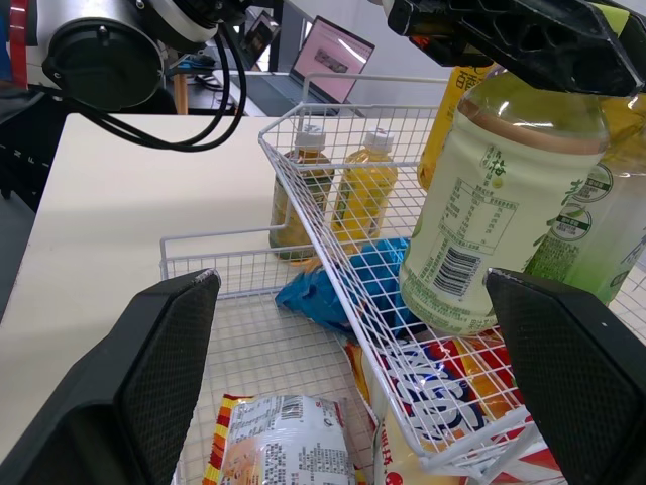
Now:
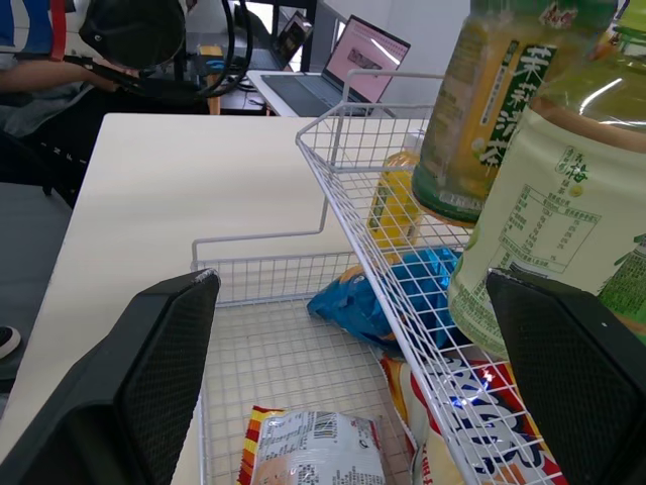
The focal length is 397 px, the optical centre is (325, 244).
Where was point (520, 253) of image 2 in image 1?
[456, 238]
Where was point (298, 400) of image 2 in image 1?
[267, 387]
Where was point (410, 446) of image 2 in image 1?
[372, 423]
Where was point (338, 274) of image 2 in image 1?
[303, 266]
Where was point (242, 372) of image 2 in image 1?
[213, 363]
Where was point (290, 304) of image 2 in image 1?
[258, 298]
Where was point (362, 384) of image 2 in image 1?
[328, 370]
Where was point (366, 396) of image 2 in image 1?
[332, 381]
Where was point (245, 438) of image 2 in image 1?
[216, 423]
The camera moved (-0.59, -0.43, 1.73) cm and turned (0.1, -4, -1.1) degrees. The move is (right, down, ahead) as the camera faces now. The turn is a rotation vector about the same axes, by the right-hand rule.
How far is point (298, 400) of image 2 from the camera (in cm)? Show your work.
Match in image 1: (267, 387)
Lens distortion: small
Without the rotation = (267, 387) rotated by (-0.1, 4, 1.1) degrees = (292, 386)
Parallax in y = 386 - 400 = -14 px
Pixels from centre = 386 - 244 = 142 px
Depth = (focal length * move down - pixels from centre * move ahead) / parallax = (397 * (-0.43) - 142 * 1.73) / (-14) = (-170.71 - 245.66) / (-14) = -416.37 / (-14) = 29.7 cm
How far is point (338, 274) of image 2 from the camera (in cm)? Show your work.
Match in image 1: (303, 266)
Lens distortion: small
Without the rotation = (303, 266) rotated by (-0.1, 4, 1.1) degrees = (330, 267)
Parallax in x = 330 - 338 = -8 px, too small to triangulate
Depth by eye ≈ 42.6 cm
